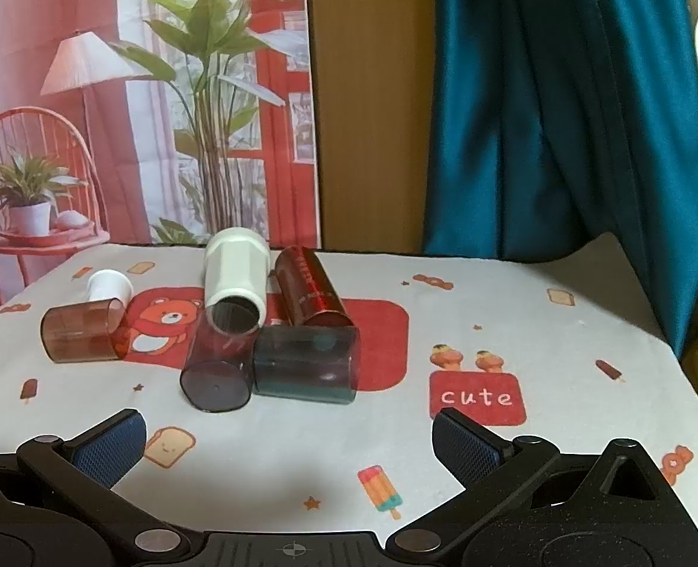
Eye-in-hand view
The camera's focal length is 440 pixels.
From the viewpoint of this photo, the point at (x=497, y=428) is 0.360 m away.
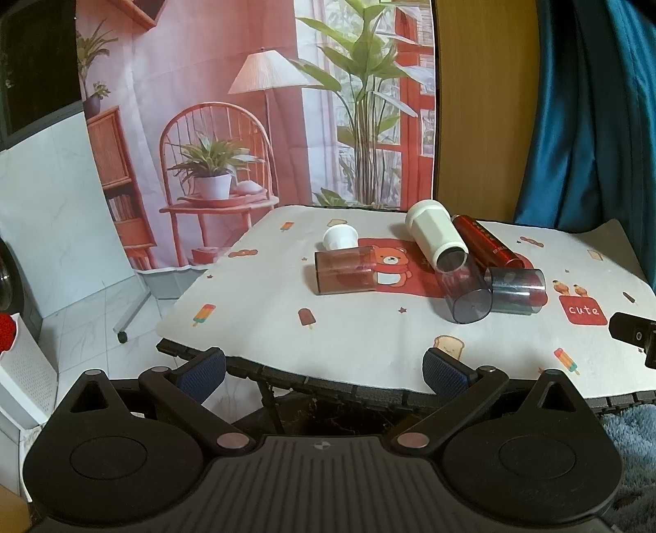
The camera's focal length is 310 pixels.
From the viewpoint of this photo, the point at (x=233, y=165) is 0.896 m away.
